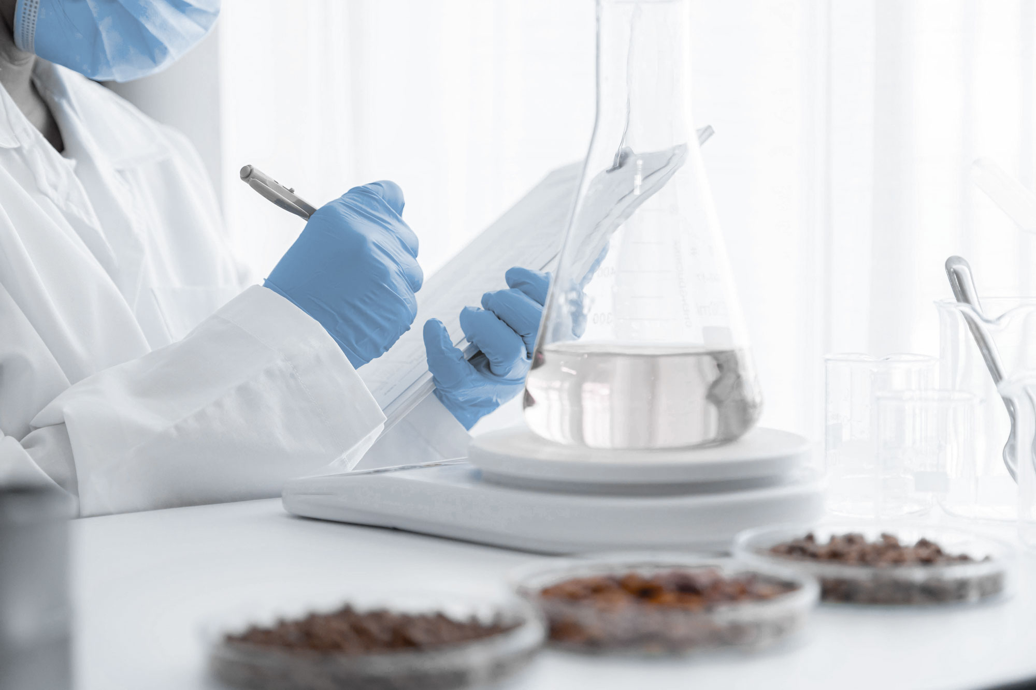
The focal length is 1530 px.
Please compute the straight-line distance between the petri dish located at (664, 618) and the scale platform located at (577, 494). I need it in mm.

115 mm

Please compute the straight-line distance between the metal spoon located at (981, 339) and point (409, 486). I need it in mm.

265 mm

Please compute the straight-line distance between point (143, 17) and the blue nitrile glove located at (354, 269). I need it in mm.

275 mm

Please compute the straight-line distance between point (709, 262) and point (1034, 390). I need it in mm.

142 mm

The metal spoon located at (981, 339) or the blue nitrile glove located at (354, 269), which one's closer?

The metal spoon

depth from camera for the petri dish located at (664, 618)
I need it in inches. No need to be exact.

20 in

